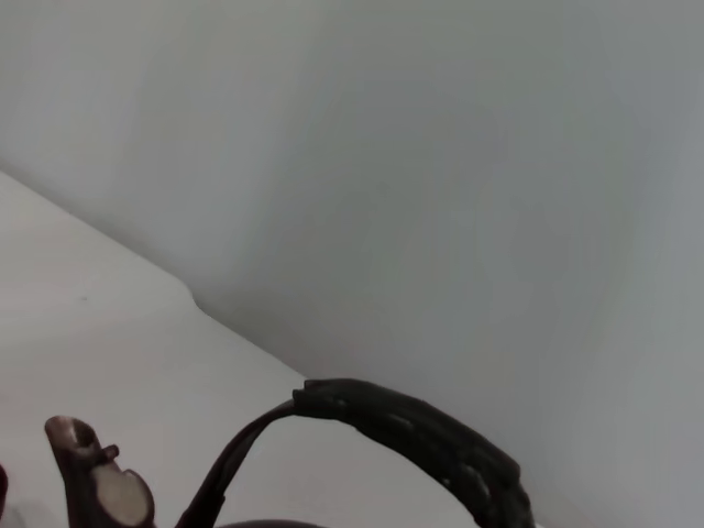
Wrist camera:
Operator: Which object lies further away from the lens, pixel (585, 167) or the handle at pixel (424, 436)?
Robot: pixel (585, 167)
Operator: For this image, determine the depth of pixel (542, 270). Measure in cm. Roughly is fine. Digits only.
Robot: 44
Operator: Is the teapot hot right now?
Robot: Can't tell from the photo.
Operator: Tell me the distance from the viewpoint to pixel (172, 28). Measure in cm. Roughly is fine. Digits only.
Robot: 60
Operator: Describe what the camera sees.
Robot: The upper part of a dark teapot shows at the bottom of the view, with its spout to the left and a curved black handle arching over the top. Behind it are a white surface and a plain grey backdrop. A small piece of something dark is cut off at the lower left edge.
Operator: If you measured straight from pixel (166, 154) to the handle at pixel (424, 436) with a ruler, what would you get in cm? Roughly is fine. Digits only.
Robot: 52
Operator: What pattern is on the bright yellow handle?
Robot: The handle isn't yellow; it is black or very dark.
